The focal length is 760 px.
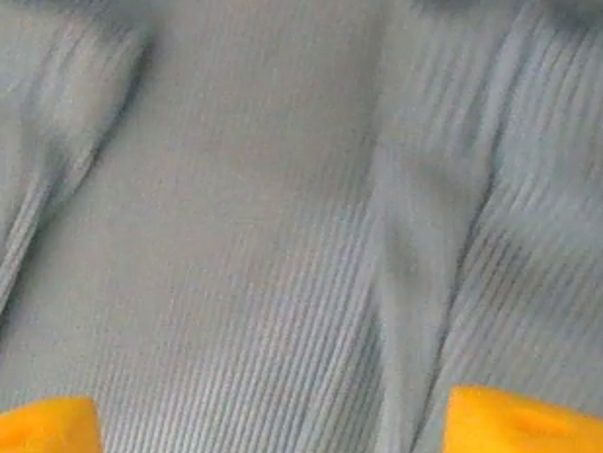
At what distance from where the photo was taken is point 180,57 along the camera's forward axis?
5.39 inches

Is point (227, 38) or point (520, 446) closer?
point (520, 446)

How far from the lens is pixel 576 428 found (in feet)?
0.27

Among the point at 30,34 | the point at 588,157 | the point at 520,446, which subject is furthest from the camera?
the point at 30,34

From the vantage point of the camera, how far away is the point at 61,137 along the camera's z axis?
14.8cm

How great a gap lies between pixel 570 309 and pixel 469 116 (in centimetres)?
3.4

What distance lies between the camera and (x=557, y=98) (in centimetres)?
11.7

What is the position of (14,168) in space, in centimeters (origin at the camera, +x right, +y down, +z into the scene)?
(-5.9, -1.2, 15.4)

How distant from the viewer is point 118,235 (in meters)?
0.15

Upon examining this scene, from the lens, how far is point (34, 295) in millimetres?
156

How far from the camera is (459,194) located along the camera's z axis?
0.12 m

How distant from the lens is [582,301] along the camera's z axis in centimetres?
12.1

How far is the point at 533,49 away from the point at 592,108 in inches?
0.49

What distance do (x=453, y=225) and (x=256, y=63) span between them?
4.4 centimetres

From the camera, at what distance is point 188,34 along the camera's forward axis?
0.14 meters

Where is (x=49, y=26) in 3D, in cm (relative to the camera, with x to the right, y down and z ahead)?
(-5.0, -4.0, 14.5)

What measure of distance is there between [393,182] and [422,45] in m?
0.02

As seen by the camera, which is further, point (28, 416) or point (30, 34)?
point (30, 34)

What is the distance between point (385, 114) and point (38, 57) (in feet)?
0.23

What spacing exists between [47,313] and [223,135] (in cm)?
5.4

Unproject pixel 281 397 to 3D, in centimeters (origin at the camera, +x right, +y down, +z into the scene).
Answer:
(-0.4, 3.0, 14.1)

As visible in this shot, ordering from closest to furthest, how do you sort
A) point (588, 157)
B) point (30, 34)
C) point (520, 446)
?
point (520, 446) < point (588, 157) < point (30, 34)

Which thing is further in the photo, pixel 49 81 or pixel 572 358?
pixel 49 81
